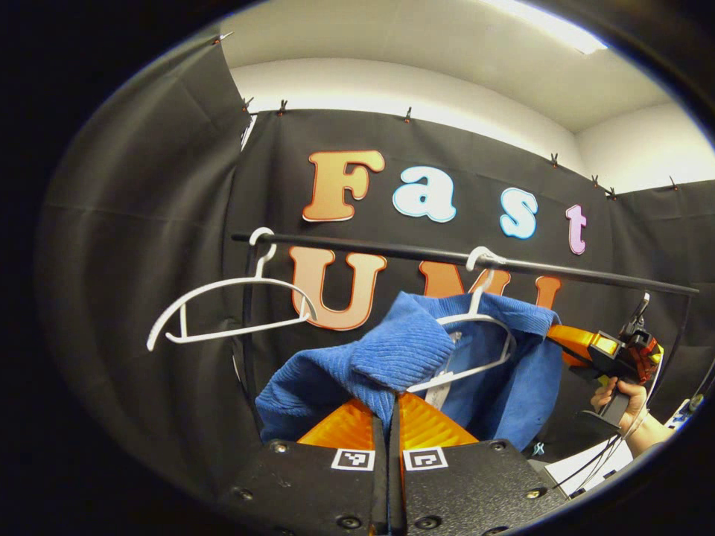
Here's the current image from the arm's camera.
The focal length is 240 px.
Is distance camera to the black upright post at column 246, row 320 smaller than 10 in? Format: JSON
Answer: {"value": false}
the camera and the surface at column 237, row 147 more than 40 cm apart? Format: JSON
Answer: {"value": true}
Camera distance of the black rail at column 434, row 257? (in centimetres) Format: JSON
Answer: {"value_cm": 28.2}
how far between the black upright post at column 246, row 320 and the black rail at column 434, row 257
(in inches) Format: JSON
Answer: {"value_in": 12.7}
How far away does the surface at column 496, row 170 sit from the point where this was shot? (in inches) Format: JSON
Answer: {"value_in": 30.1}
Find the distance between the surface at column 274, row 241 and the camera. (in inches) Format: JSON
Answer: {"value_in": 14.4}
